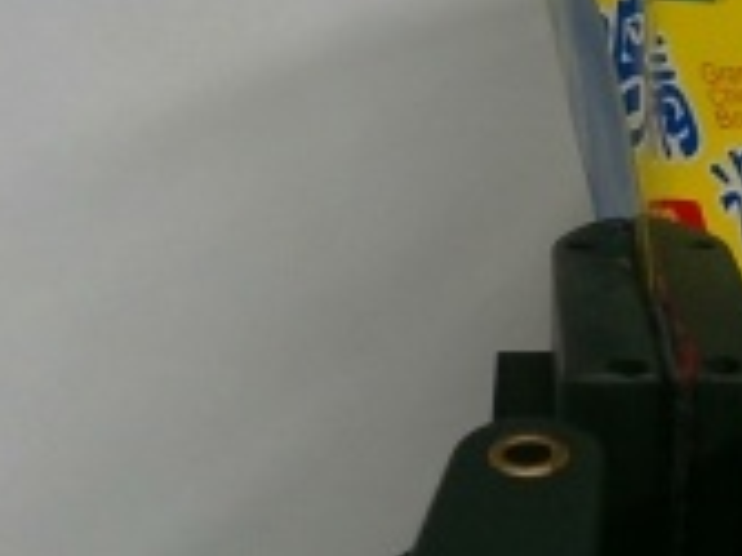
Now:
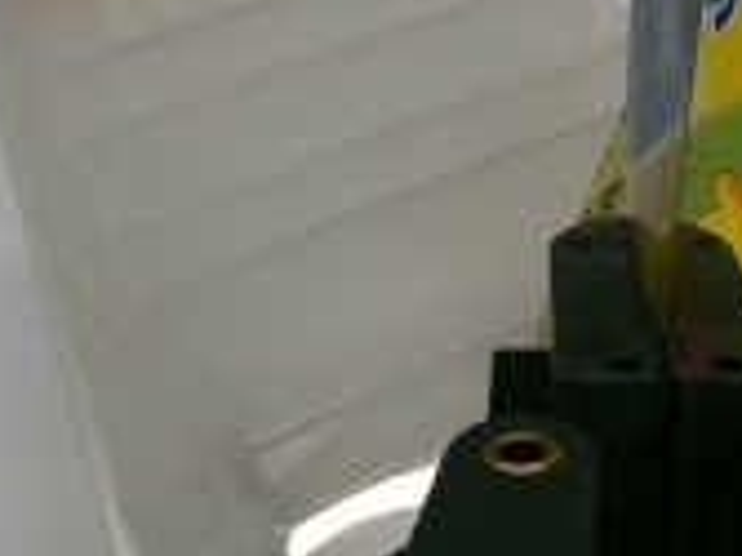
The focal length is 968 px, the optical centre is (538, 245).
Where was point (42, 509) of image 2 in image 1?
out of view
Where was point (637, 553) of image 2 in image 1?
on the gripper
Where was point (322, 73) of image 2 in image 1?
out of view
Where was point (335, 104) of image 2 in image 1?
out of view
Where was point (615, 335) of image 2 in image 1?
on the gripper
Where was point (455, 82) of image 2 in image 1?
out of view
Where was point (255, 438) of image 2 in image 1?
out of view
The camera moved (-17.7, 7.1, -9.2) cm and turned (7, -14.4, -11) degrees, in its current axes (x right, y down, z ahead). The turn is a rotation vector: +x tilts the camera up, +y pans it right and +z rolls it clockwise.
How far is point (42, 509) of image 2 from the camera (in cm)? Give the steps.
Match in image 1: out of view, so can't triangulate
Estimated depth ≈ 22.3 cm
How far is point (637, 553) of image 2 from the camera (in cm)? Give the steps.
Match in image 1: it moves with the camera, so can't triangulate
Estimated depth ≈ 8.4 cm
